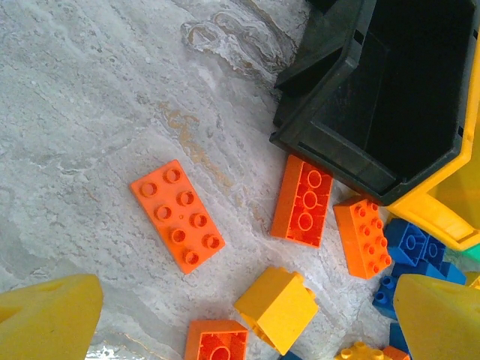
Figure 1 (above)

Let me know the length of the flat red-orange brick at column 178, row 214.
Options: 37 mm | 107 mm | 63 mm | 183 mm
63 mm
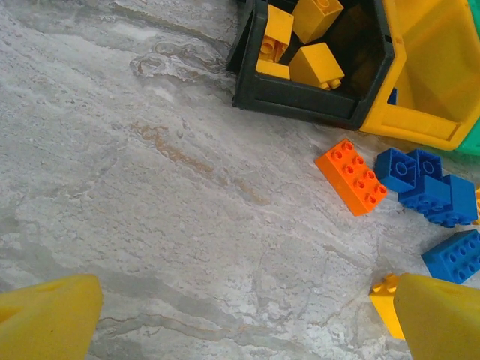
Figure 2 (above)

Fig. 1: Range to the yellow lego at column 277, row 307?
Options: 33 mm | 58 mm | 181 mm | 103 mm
181 mm
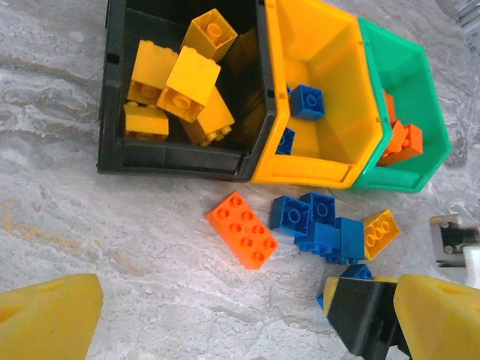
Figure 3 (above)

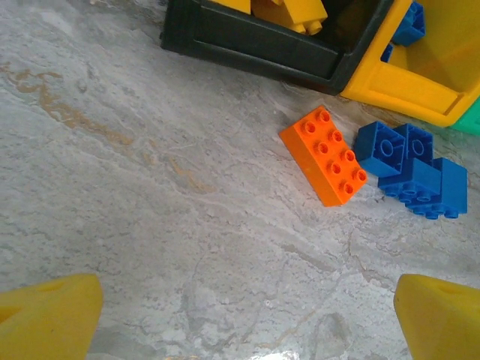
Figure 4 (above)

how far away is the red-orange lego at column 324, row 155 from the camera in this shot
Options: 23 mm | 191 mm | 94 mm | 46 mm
191 mm
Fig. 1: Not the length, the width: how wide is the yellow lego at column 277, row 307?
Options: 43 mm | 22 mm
43 mm
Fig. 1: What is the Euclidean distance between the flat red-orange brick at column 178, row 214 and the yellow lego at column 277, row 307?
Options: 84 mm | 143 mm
84 mm
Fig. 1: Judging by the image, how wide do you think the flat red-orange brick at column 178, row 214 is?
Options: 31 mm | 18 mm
31 mm
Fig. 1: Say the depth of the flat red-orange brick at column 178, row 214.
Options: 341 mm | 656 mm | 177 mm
177 mm
